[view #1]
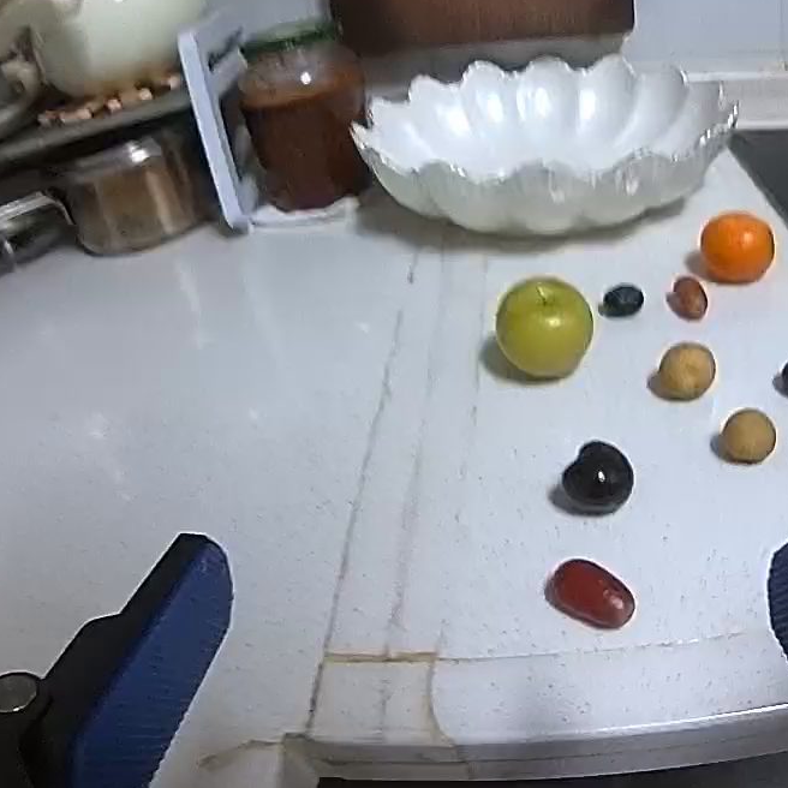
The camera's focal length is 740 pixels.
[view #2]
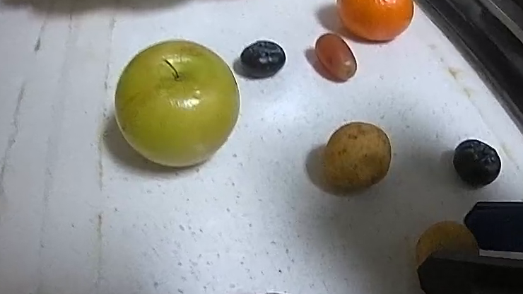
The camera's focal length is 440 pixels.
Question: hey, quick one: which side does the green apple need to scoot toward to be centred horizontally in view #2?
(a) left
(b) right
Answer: b

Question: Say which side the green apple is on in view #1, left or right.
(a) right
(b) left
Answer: a

